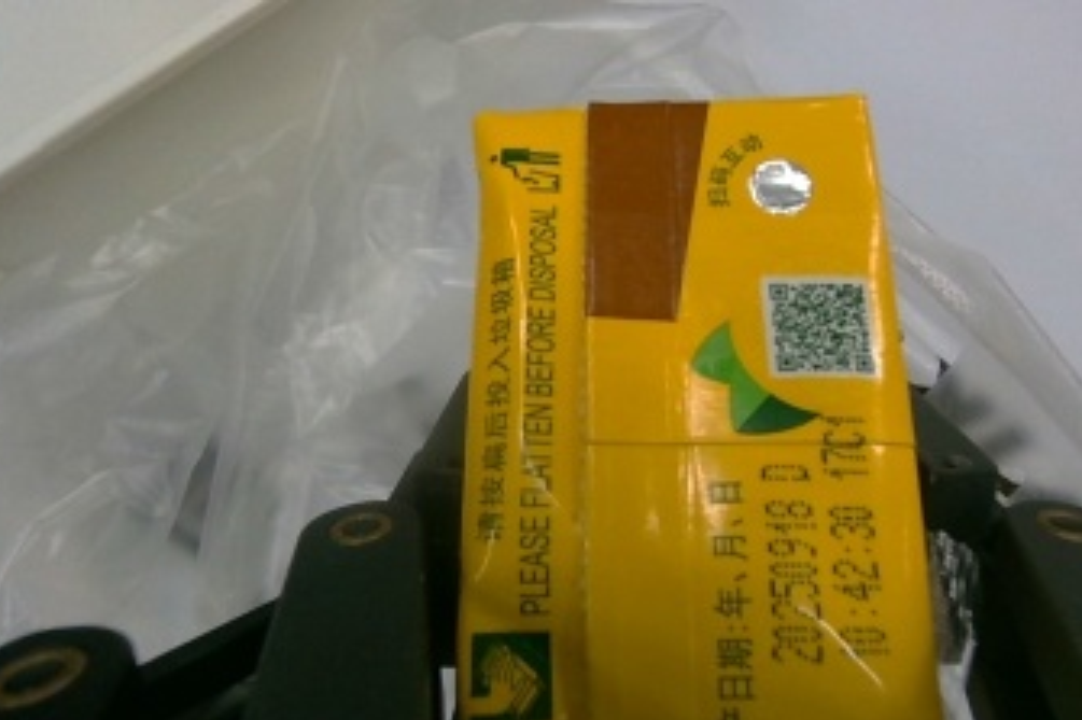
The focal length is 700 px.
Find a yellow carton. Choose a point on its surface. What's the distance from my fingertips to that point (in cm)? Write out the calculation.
Where the fingertips would meet: at (690, 427), depth ≈ 11.2 cm
Yellow carton: at (696, 605), depth ≈ 6.7 cm
Forward = object depth - fingertip depth = 6.7 - 11.2 = -4.5 cm
Right of the fingertips ≈ -0.3 cm
Down from the fingertips ≈ 1.4 cm
Distance = sqrt(forward^2 + right^2 + down^2) = sqrt((-4.5)^2 + (-0.3)^2 + 1.4^2) = 4.7 cm
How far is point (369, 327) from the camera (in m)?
0.18
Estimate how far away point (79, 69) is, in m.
0.23
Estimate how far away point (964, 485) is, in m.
0.07
